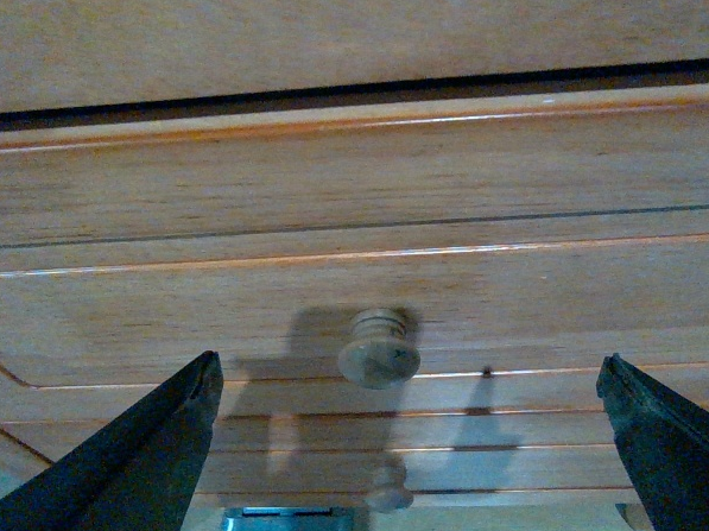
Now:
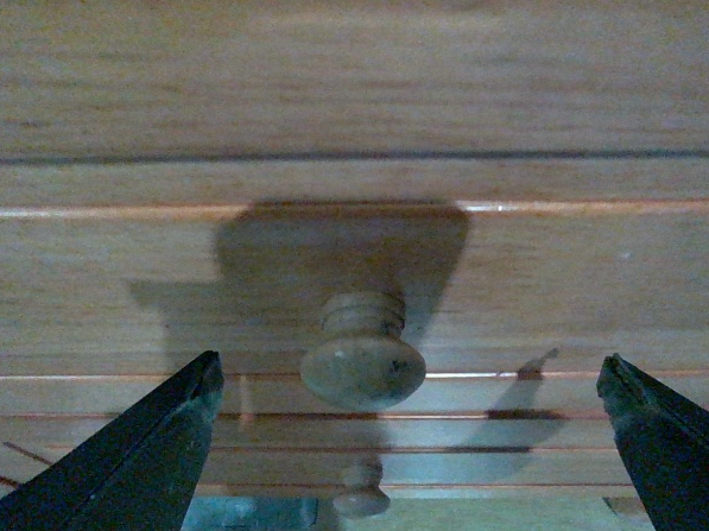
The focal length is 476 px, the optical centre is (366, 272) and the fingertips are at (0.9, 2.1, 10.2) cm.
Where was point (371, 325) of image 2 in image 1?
[383, 330]
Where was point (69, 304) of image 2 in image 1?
[184, 325]
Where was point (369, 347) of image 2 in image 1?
[381, 342]
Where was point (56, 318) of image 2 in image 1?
[174, 336]
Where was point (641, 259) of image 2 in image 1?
[556, 280]
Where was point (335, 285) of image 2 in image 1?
[359, 306]
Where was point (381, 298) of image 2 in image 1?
[389, 313]
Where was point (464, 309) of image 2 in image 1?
[447, 319]
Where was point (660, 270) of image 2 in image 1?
[571, 287]
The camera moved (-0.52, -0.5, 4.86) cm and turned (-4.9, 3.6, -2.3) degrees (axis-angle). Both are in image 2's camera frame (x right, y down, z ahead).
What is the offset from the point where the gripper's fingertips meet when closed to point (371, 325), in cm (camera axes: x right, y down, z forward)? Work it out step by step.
Match in image 1: (383, 330)
Lens distortion: small
With the camera's turn undone = (383, 330) rotated by (4.9, -3.6, 2.3) degrees = (352, 289)
Shift in y = 289 - 325 = -36 px
Pixels from centre = 289 - 272 = 17 px
Depth = (focal length · move down - pixels from centre · move ahead) / shift = (476 · (-0.5) - 17 · 4.86) / (-36) = (-238 - 82.62) / (-36) = -320.62 / (-36) = 8.9 cm
Right of the camera = (x - centre x) · depth / focal length = (371 - 366) · 8.9 / 476 = 0.1 cm
Down from the camera = (y - centre y) · depth / focal length = (325 - 272) · 8.9 / 476 = 1.0 cm
From the fingertips = (right, down, depth) - fingertips = (0.1, 1.0, 8.9) - (0.9, 2.1, 10.2) = (-0.8, -1.1, -1.3) cm
Would closing now pinch that exact spot? maybe
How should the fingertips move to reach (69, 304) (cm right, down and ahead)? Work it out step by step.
Match in image 1: (184, 325)
Lens distortion: small
With the camera's turn undone = (184, 325) rotated by (4.9, -3.6, 2.3) degrees = (149, 277)
Shift in x = 149 - 69 = 80 px
Pixels from centre = 149 - 366 = -217 px
Depth = (focal length · move right - pixels from centre · move ahead) / shift = (476 · (-0.52) - (-217) · 4.86) / 80 = (-247.52 - (-1054.62)) / 80 = 807.1 / 80 = 10.1 cm
Right of the camera = (x - centre x) · depth / focal length = (69 - 366) · 10.1 / 476 = -6.3 cm
Down from the camera = (y - centre y) · depth / focal length = (304 - 272) · 10.1 / 476 = 0.7 cm
From the fingertips = (right, down, depth) - fingertips = (-6.3, 0.7, 10.1) - (0.9, 2.1, 10.2) = (-7.2, -1.4, -0.1) cm
Would closing now pinch that exact spot? no
